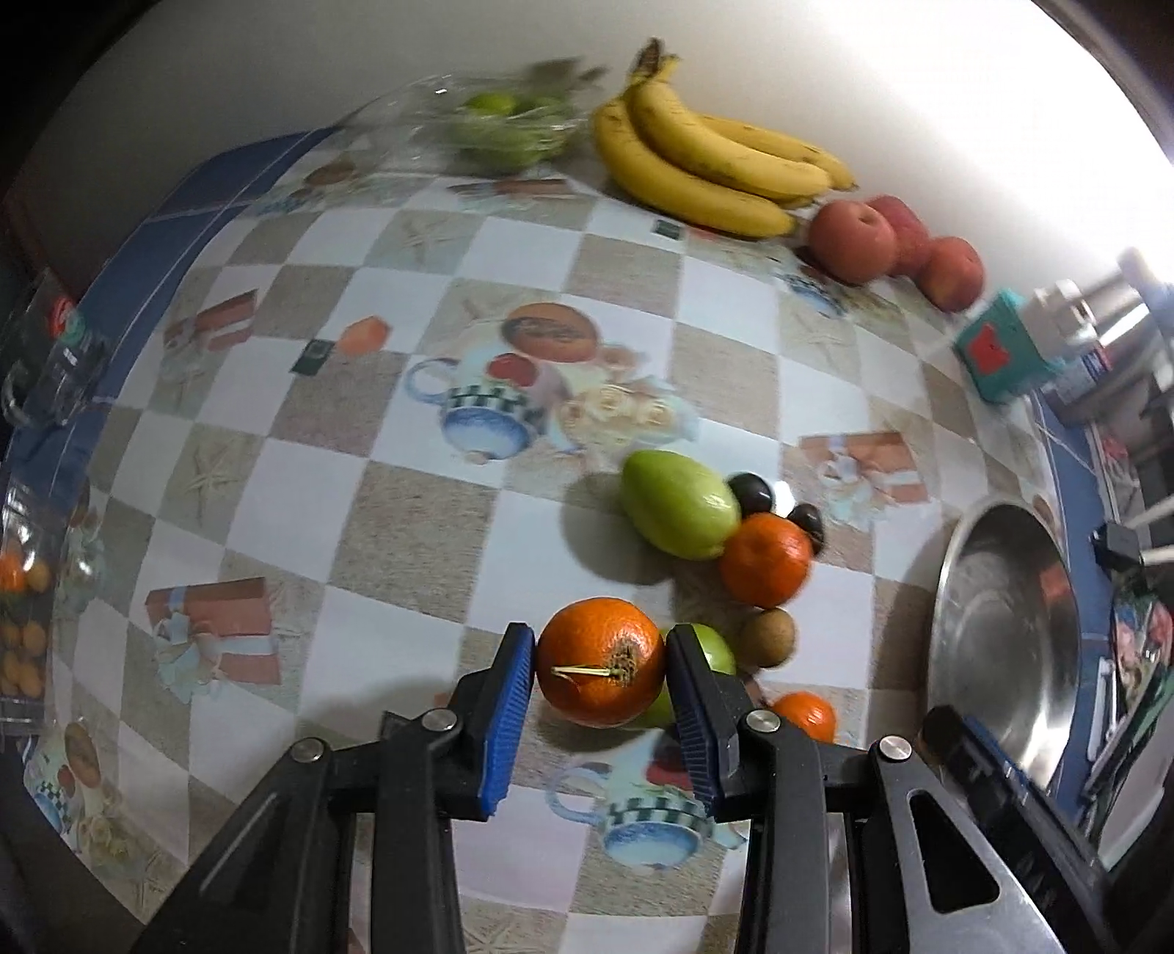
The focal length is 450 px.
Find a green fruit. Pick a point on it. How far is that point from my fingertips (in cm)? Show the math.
Where the fingertips would meet: pixel (593, 634), depth ≈ 13.1 cm
Green fruit: pixel (682, 508), depth ≈ 17.0 cm
Ahead = object depth − fingertip depth = 17.0 − 13.1 = 3.9 cm
Right of the fingertips ≈ 3.4 cm
Down from the fingertips ≈ -3.8 cm
Total distance = √(ahead² + right² + down²) = √(3.9² + 3.4² + (-3.8)²) = 6.4 cm
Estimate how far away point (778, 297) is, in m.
0.259
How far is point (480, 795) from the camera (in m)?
0.062
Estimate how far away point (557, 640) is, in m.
0.110
